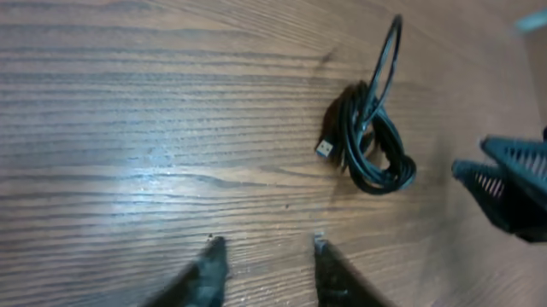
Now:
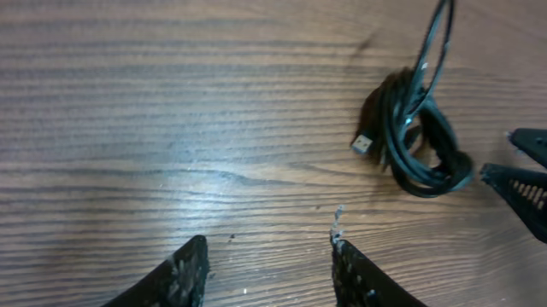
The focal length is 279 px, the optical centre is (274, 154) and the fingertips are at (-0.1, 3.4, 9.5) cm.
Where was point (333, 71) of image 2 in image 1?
[299, 81]
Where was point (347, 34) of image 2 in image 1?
[311, 48]
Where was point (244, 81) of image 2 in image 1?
[219, 90]
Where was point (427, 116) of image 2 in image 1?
[379, 123]
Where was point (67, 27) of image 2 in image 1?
[44, 32]
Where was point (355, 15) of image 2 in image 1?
[319, 31]
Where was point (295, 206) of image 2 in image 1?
[267, 206]
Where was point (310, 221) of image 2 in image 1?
[280, 219]
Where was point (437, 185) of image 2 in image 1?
[387, 184]
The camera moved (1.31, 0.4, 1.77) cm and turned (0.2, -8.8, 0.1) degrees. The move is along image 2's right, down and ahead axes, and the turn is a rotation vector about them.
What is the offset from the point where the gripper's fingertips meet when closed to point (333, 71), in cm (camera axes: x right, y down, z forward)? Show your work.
Same point in image 1: (299, 81)
Lens distortion: small
With the camera's turn undone = (299, 81) rotated by (-0.2, 8.8, -0.1) degrees = (343, 80)
Shift in x = 343 - 333 = 10 px
Pixels from centre = 343 - 274 = 69 px
Depth = (focal length · move right - pixels from centre · move ahead) / shift = (279 · 1.31 - 69 · 1.77) / 10 = (365.49 - 122.13) / 10 = 243.36 / 10 = 24.3 cm
Right of the camera = (x - centre x) · depth / focal length = (333 - 274) · 24.3 / 279 = 5.1 cm
Down from the camera = (y - centre y) · depth / focal length = (71 - 154) · 24.3 / 279 = -7.2 cm
From the fingertips = (right, down, depth) - fingertips = (5.1, -7.2, 24.3) - (-0.1, 3.4, 9.5) = (5.2, -10.6, 14.8) cm
If I closed now, would that point be between the fingertips? no
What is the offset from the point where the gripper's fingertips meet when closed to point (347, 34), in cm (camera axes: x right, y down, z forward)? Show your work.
Same point in image 1: (311, 48)
Lens distortion: small
With the camera's turn undone = (311, 48) rotated by (-0.2, 8.8, -0.1) degrees = (356, 46)
Shift in y = 46 - 34 = 12 px
Pixels from centre = 46 - 154 = -108 px
Depth = (focal length · move down - pixels from centre · move ahead) / shift = (279 · 0.4 - (-108) · 1.77) / 12 = (111.6 - (-191.16)) / 12 = 302.76 / 12 = 25.2 cm
Right of the camera = (x - centre x) · depth / focal length = (347 - 274) · 25.2 / 279 = 6.6 cm
Down from the camera = (y - centre y) · depth / focal length = (34 - 154) · 25.2 / 279 = -10.8 cm
From the fingertips = (right, down, depth) - fingertips = (6.6, -10.8, 25.2) - (-0.1, 3.4, 9.5) = (6.7, -14.2, 15.7) cm
If I closed now, would that point be between the fingertips? no
